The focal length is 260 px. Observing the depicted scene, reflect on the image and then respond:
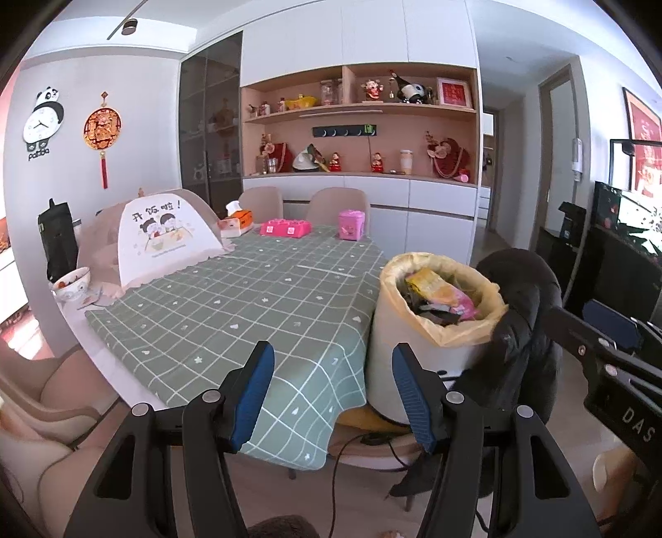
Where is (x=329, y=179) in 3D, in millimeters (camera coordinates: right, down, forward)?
(-17, -640, 1548)

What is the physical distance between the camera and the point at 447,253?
4.755 feet

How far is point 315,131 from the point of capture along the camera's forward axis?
1689 millimetres

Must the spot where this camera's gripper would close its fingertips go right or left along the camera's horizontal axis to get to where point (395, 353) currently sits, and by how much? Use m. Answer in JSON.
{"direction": "right", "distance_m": 0.029}

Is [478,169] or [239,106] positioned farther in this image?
[239,106]

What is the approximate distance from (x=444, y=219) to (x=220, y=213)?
69.40 inches

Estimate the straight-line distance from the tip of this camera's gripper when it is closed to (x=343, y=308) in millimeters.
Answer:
343

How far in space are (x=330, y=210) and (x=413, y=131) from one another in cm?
84.9

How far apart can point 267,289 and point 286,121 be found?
1.74m

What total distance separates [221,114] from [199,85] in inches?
18.72

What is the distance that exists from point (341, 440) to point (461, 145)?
1.76 meters

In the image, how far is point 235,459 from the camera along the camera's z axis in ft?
2.65

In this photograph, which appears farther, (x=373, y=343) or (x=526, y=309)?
(x=373, y=343)

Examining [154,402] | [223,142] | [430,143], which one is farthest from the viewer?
[223,142]

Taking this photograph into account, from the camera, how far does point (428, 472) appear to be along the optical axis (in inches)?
16.11

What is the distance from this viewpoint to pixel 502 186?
11.153 ft

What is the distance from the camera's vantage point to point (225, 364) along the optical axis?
336mm

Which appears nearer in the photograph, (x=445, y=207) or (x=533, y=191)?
(x=445, y=207)

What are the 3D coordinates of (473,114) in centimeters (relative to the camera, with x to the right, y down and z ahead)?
(84.0, -97.9, 110.4)

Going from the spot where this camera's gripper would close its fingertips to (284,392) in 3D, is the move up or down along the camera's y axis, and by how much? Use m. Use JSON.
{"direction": "down", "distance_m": 0.112}

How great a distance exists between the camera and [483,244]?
325.0 cm

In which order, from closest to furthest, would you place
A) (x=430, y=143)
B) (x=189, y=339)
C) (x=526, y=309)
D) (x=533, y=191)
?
(x=526, y=309), (x=189, y=339), (x=430, y=143), (x=533, y=191)

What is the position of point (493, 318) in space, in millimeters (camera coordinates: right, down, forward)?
(248, 59, 333)

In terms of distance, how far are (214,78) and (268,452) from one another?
2.45 metres

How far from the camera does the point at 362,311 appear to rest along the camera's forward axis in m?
0.47

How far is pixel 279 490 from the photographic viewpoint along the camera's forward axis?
69.9 centimetres

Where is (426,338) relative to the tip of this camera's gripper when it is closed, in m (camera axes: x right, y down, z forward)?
(0.126, 0.044, 0.188)
